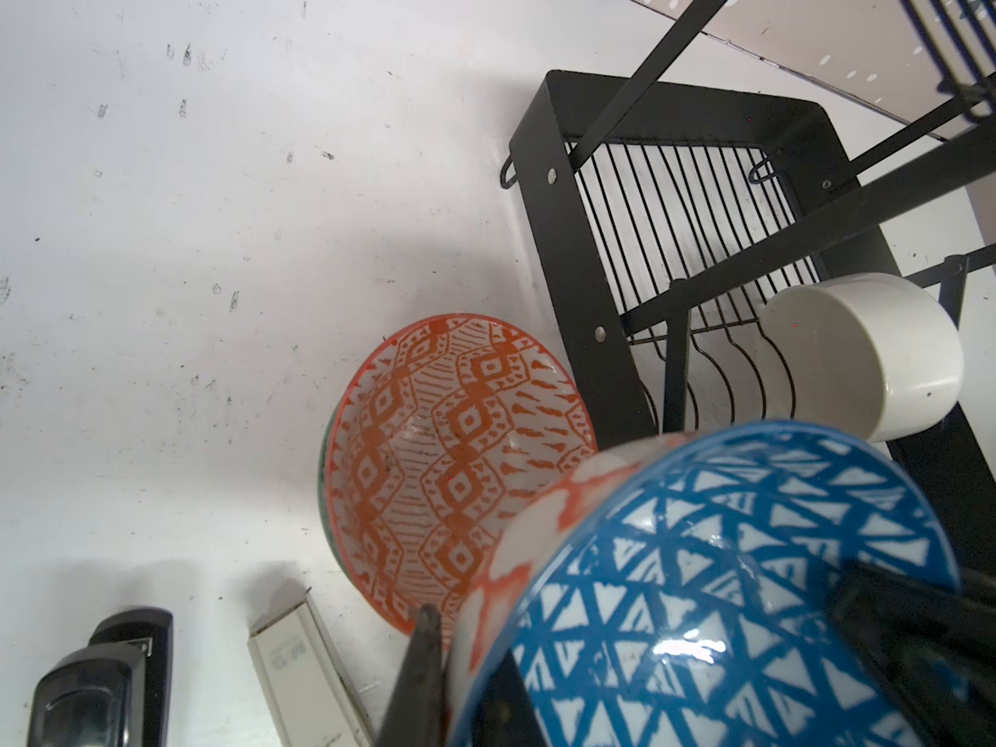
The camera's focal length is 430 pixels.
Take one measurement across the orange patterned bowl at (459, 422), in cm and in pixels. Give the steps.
Actual size ≈ 11.2 cm
Edge pixels: (348, 575), (533, 339)
Apparent size = √((533 − 348)² + (575 − 339)²) = 300 px
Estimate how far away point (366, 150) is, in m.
0.288
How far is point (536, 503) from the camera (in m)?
0.087
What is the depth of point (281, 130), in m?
0.273
